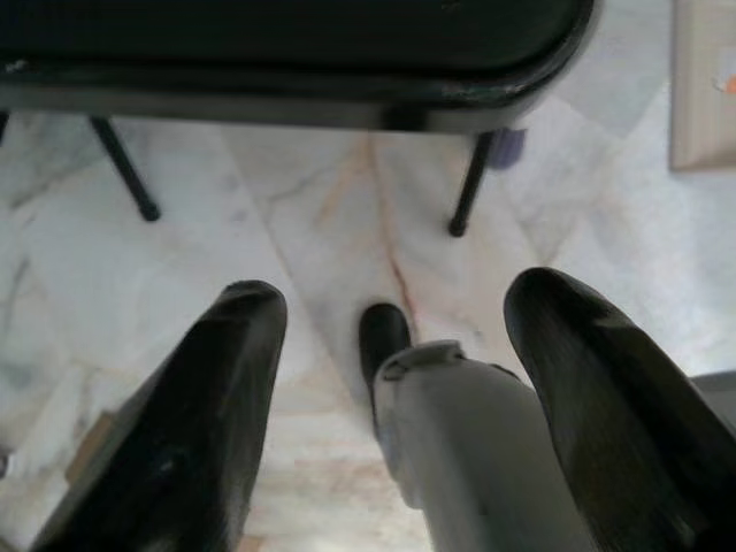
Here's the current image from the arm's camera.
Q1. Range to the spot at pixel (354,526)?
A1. Close to 63.5 cm.

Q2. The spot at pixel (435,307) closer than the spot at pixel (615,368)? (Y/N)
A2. N

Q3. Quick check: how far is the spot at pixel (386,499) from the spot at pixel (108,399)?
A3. I get 40.6 cm.

